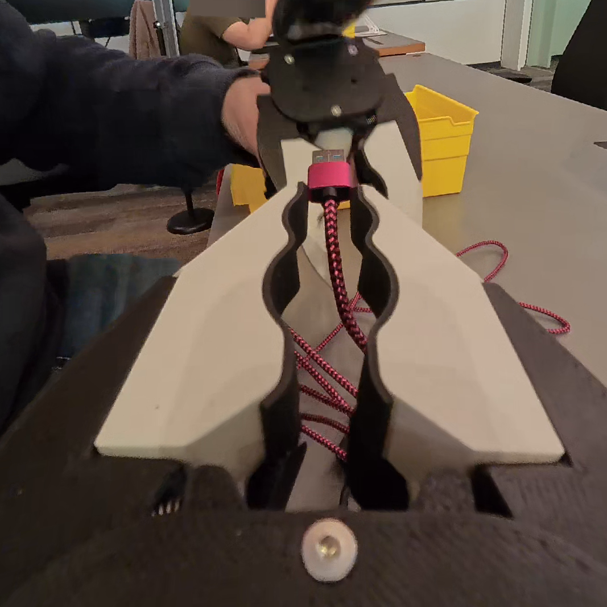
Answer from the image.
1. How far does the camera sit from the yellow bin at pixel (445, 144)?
about 507 millimetres
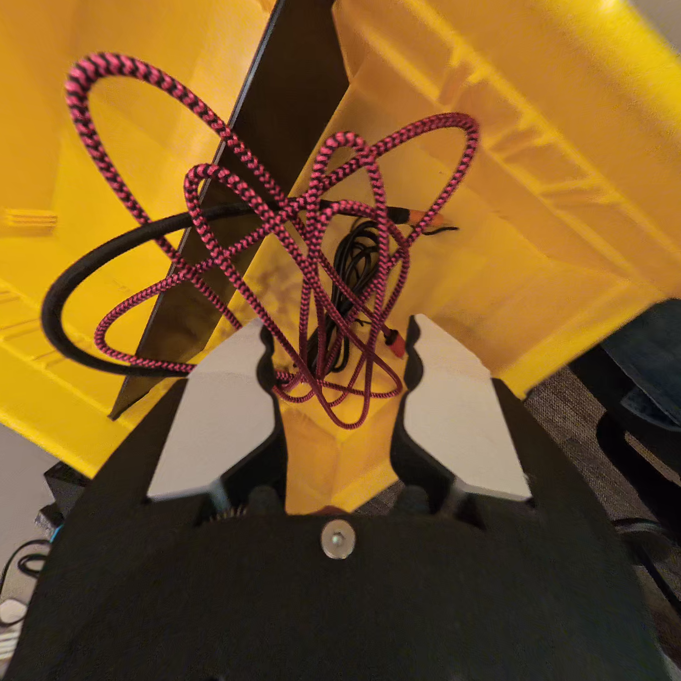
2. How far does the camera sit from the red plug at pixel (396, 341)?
about 166 millimetres
